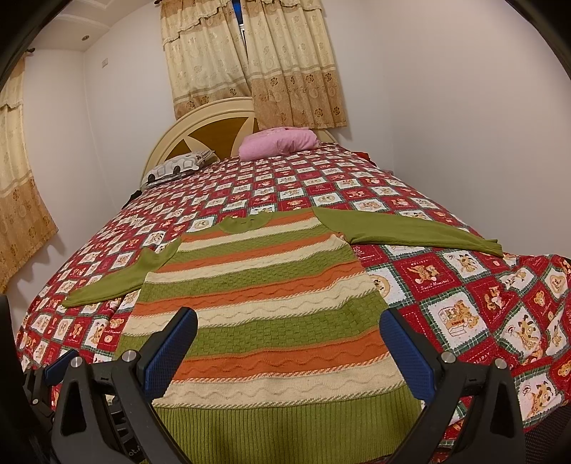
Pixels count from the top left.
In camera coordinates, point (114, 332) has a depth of 29.4cm.
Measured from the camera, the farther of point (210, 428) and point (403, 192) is point (403, 192).
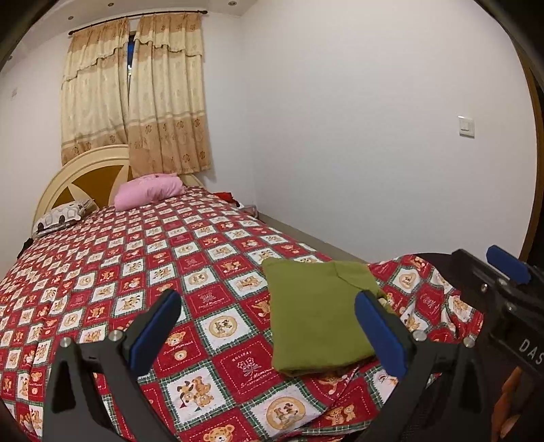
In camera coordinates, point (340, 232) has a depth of 149.6cm.
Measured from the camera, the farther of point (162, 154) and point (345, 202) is point (162, 154).
